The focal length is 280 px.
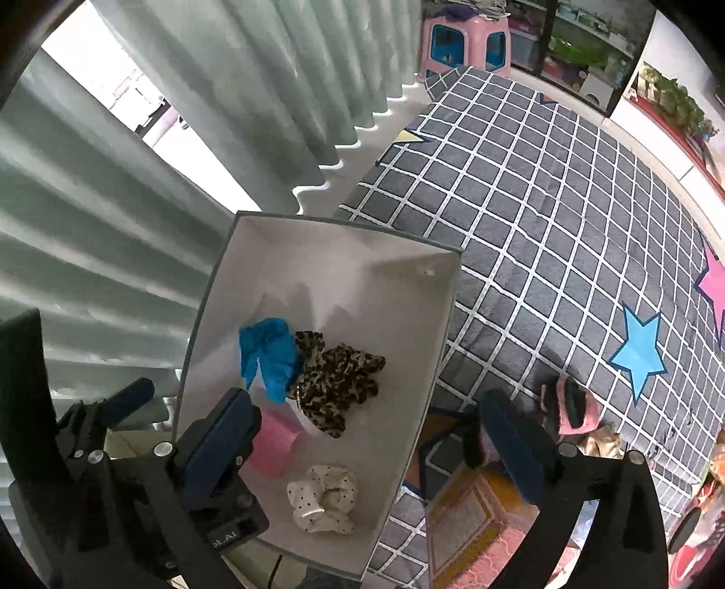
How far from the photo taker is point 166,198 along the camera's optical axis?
1.659ft

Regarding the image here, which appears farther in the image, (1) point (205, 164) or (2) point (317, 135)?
(1) point (205, 164)

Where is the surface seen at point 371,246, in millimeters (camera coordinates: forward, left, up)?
(233, -5, 53)

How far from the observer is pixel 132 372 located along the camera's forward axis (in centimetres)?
64.4

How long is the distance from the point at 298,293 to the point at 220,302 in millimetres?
90

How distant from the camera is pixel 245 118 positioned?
55.7cm

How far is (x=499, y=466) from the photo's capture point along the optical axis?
0.626ft

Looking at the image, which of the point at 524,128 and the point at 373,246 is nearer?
the point at 373,246

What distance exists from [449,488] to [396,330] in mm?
167

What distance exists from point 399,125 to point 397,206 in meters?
0.93

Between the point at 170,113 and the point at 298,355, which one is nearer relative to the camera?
the point at 298,355

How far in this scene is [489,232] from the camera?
279 millimetres

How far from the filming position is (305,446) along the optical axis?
0.26 metres

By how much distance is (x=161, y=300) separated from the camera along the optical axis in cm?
66.0

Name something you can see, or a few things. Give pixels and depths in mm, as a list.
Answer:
- grey checked rug (543, 235): 269 mm

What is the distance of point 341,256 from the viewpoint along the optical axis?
27.4cm

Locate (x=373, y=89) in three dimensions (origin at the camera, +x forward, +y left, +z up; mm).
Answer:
(834, -28, 847)

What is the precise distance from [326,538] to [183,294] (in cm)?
75.8
